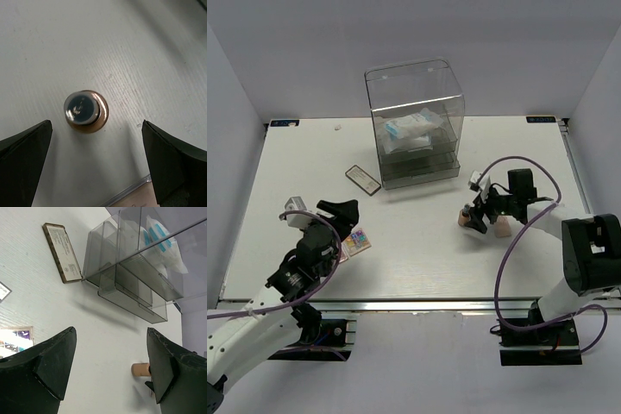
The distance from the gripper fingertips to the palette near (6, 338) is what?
about 7.7 in
